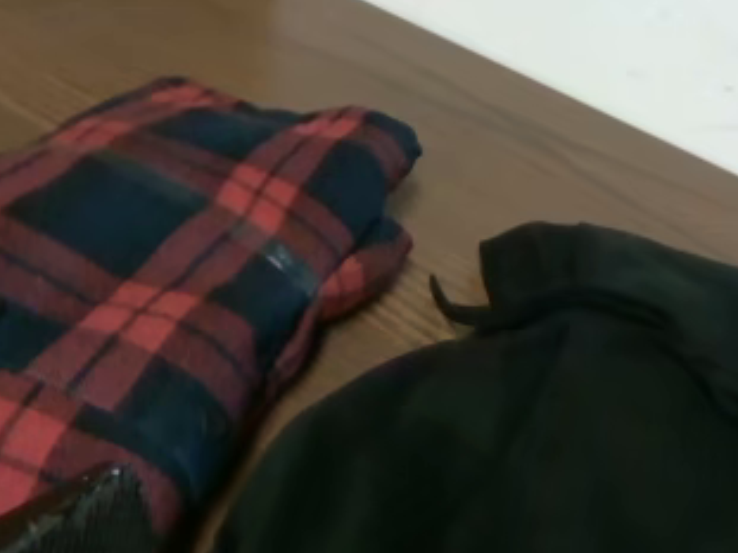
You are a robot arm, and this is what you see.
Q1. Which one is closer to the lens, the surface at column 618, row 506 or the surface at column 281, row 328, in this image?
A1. The surface at column 618, row 506

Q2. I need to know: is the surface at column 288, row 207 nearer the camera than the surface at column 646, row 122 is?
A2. Yes

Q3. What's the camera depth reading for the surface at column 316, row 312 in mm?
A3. About 321 mm

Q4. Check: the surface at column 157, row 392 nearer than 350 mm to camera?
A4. Yes

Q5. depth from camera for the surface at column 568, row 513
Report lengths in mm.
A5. About 236 mm

